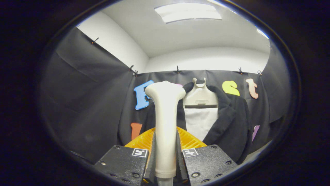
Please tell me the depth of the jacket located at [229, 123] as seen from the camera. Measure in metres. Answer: 0.17
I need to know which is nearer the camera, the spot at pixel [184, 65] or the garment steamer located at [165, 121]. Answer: garment steamer located at [165, 121]
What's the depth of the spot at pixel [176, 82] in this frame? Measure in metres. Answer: 0.89
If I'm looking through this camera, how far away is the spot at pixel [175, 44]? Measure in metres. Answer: 1.59
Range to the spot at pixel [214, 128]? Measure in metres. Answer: 0.19
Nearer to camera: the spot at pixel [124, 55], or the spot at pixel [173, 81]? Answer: spot at pixel [173, 81]
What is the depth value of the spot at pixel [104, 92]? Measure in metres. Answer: 0.59
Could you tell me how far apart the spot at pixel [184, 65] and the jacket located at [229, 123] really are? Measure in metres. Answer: 1.42
